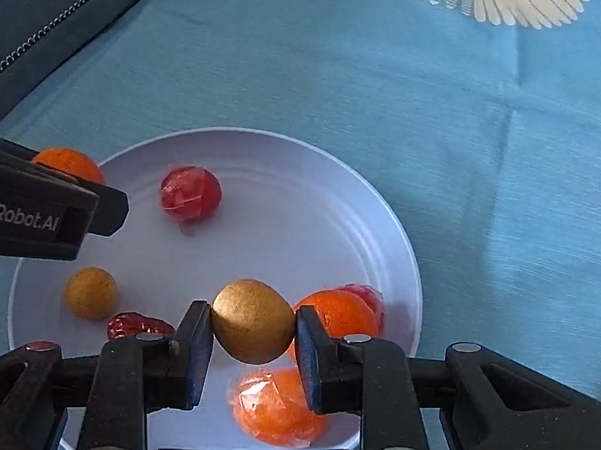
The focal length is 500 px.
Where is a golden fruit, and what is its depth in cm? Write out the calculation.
Location: (91, 292)
Edges: (90, 267), (90, 319)
Span in the image = 319 - 267 = 52 px
Real span ≈ 2.5 cm
Distance from the camera = focal length * real span / span in the image = 500 * 2.5 / 52 = 24.0 cm
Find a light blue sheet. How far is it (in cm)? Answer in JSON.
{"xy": [496, 136], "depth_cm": 29.7}
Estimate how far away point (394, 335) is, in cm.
20.4
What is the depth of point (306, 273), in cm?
23.9
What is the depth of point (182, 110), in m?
0.32
